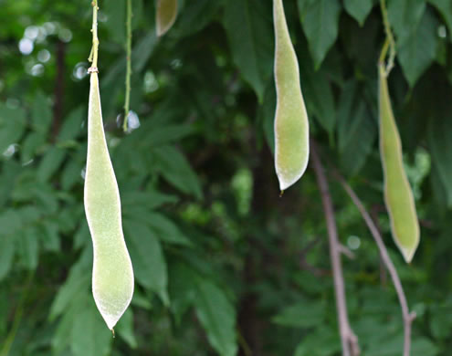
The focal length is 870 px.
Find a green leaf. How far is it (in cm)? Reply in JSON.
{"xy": [354, 129], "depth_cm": 63.0}
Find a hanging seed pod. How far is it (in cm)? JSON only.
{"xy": [104, 220], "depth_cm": 41.8}
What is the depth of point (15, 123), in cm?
70.1
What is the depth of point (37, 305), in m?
0.717
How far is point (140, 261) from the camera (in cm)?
61.7
